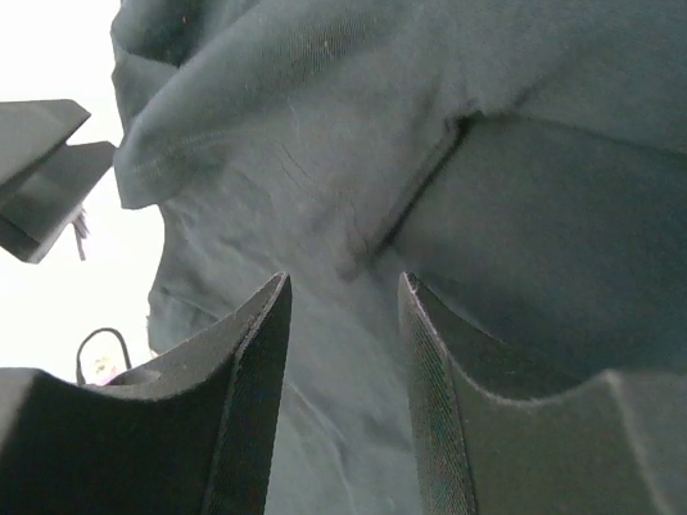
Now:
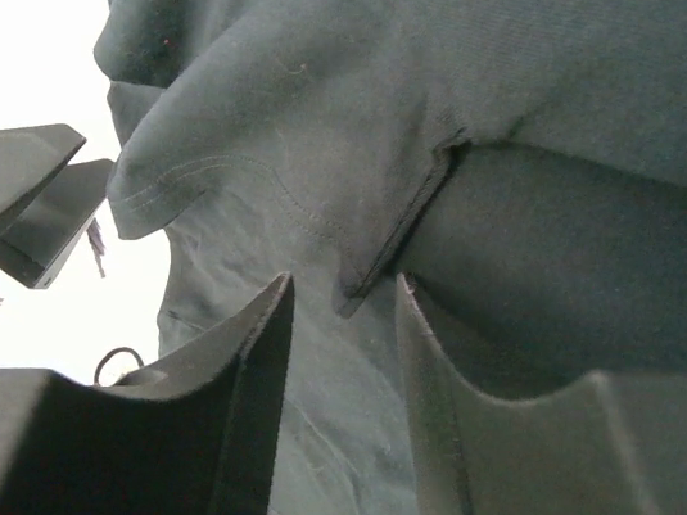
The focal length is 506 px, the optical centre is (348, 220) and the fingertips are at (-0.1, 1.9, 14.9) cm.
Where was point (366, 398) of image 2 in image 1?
[358, 364]
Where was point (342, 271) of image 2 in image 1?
[346, 240]
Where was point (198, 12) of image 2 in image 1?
out of view
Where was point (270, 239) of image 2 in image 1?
[276, 210]
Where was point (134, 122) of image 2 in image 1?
[141, 98]
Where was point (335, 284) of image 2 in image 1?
[338, 253]
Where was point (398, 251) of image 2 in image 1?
[402, 218]
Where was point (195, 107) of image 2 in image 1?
[215, 79]
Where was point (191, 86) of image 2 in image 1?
[214, 59]
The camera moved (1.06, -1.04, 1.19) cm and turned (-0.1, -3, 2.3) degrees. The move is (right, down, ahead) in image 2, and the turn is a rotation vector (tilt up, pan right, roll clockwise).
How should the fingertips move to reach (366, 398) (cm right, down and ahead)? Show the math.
Match in image 1: (358, 364)
Lens distortion: small
With the camera's turn undone = (358, 364) rotated by (0.1, 3, -2.3) degrees = (390, 362)
Parallax in y = 362 - 398 = -36 px
Pixels from centre = 362 - 220 = 142 px
Depth = (focal length · move down - pixels from centre · move ahead) / parallax = (506 · (-1.04) - 142 · 1.19) / (-36) = (-526.24 - 168.98) / (-36) = -695.22 / (-36) = 19.3 cm
Right of the camera = (x - centre x) · depth / focal length = (366 - 348) · 19.3 / 506 = 0.7 cm
Down from the camera = (y - centre y) · depth / focal length = (398 - 220) · 19.3 / 506 = 6.8 cm
From the fingertips = (right, down, depth) - fingertips = (0.7, 6.8, 19.3) - (-0.1, 1.9, 14.9) = (0.8, 4.9, 4.4) cm
Would the fingertips close on that exact spot? no
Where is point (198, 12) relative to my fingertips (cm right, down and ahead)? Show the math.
Match in image 1: out of view, so can't triangulate
Depth ≈ 17.3 cm
Right of the camera = (x - centre x) · depth / focal length = (198 - 348) · 17.3 / 506 = -5.1 cm
Down from the camera = (y - centre y) · depth / focal length = (12 - 220) · 17.3 / 506 = -7.1 cm
From the fingertips = (right, down, depth) - fingertips = (-5.1, -7.1, 17.3) - (-0.1, 1.9, 14.9) = (-5.0, -9.0, 2.4) cm
Would the fingertips close on that exact spot? no
